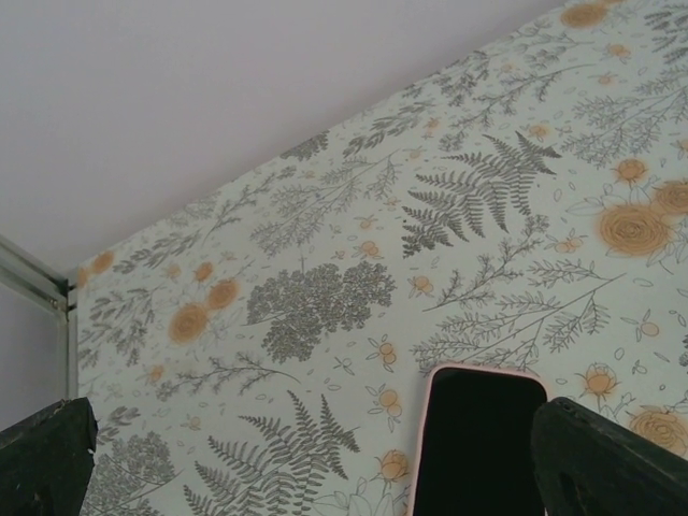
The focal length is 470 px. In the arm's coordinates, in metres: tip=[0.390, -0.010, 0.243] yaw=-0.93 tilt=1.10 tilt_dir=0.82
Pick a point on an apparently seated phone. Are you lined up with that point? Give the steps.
Apparently seated phone: at (473, 478)
Where the gripper would land if lowered straight down: below the picture
Offset right in the picture ≈ 0.020 m
Offset up in the picture ≈ 0.029 m
Picture right, in the arm's axes = (cos(yaw), sin(yaw)) = (cos(-0.93), sin(-0.93)) = (0.598, -0.802)
Picture up, in the arm's axes = (-sin(yaw), cos(yaw)) = (0.802, 0.598)
Move = offset right * picture right + offset up * picture up = 0.020 * (0.598, -0.802) + 0.029 * (0.802, 0.598) = (0.035, 0.001) m
Target = tip + move = (0.390, -0.010) + (0.035, 0.001) = (0.425, -0.009) m
Length of the move = sqrt(0.035^2 + 0.001^2) = 0.035 m
Lined up (within 0.02 m)? 0.035 >= 0.02, so no
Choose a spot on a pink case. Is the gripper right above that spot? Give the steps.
Pink case: at (444, 366)
Where the gripper would land if lowered straight down: below the picture
Offset right in the picture ≈ 0.016 m
Offset up in the picture ≈ 0.103 m
Picture right, in the arm's axes = (cos(yaw), sin(yaw)) = (cos(-0.93), sin(-0.93)) = (0.598, -0.802)
Picture up, in the arm's axes = (-sin(yaw), cos(yaw)) = (0.802, 0.598)
Move = offset right * picture right + offset up * picture up = 0.016 * (0.598, -0.802) + 0.103 * (0.802, 0.598) = (0.092, 0.049) m
Target = tip + move = (0.390, -0.010) + (0.092, 0.049) = (0.482, 0.039) m
Length of the move = sqrt(0.092^2 + 0.049^2) = 0.104 m
Lined up (within 0.02 m)? 0.104 >= 0.02, so no
